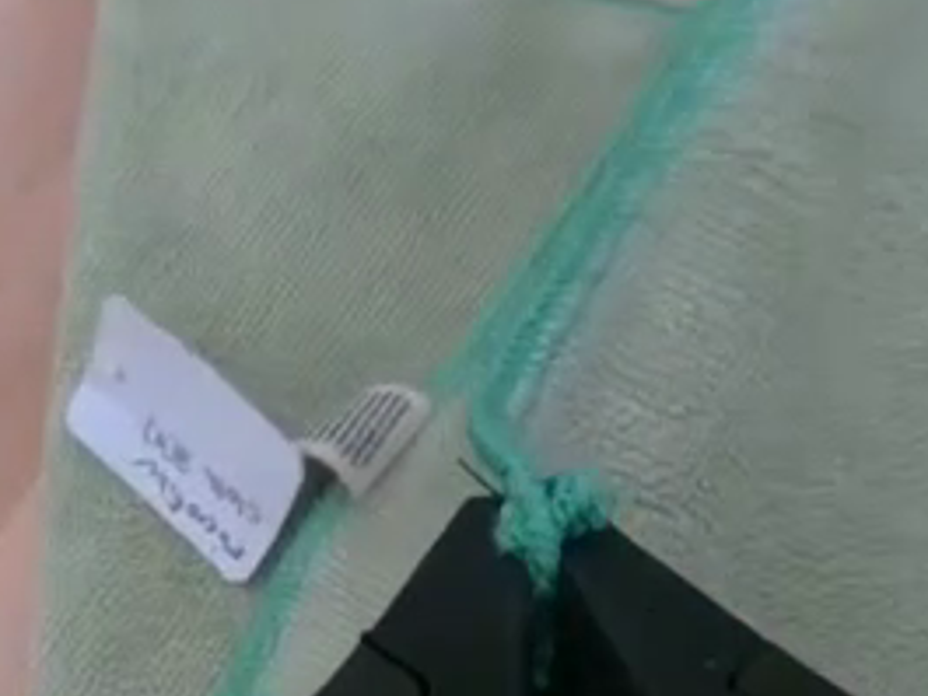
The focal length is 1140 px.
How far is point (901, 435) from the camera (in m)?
0.195
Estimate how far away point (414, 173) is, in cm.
25.2
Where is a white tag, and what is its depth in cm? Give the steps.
Location: (162, 421)
Endpoints: (130, 488), (226, 386)
Size in pixels = sqrt((226 - 130)^2 + (488 - 386)^2) = 140 px
Real size: about 2.7 cm
Distance from the camera = focal length * real size / size in pixels = 1140 * 2.7 / 140 = 22.0 cm
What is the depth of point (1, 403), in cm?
23.8
